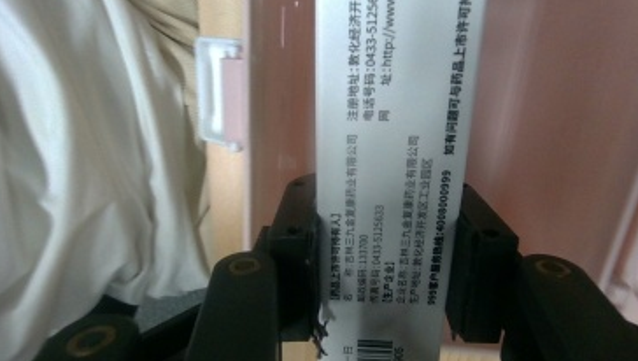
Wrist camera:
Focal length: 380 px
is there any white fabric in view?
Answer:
Yes, there's white fabric on the left side.
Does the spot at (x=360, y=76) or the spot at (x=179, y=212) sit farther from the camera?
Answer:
The spot at (x=179, y=212)
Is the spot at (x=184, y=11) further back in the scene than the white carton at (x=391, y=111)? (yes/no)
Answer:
Yes
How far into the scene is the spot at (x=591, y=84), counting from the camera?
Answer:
Approximately 8.5 in
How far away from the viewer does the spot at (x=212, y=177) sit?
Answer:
Approximately 11.8 in
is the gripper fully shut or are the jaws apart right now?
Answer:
The jaws are apart, with a printed box between them.
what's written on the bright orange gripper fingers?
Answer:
The gripper fingers are black, not orange, with no visible writing.
